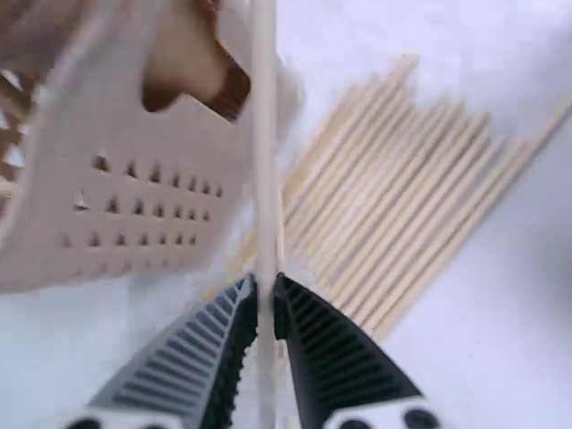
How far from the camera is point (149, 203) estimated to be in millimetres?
182

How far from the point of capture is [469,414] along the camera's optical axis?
0.22 meters

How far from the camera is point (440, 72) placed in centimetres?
23.2

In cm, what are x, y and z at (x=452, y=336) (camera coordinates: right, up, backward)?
(9.1, -6.7, -22.6)

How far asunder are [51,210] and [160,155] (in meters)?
0.05

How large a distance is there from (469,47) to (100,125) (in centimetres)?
19.9

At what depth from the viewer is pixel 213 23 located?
0.517 feet

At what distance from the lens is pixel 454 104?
0.753ft

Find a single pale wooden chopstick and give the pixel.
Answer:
(263, 159)

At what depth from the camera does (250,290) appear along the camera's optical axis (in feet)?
0.39

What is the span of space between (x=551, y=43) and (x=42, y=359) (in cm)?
39.2

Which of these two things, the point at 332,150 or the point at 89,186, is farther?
the point at 332,150

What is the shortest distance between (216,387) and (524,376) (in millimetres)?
196

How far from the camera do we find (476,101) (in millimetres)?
227

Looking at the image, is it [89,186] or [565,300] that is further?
[565,300]

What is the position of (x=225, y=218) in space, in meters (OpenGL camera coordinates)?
(-0.039, -0.003, -0.263)

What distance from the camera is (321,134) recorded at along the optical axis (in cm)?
24.6
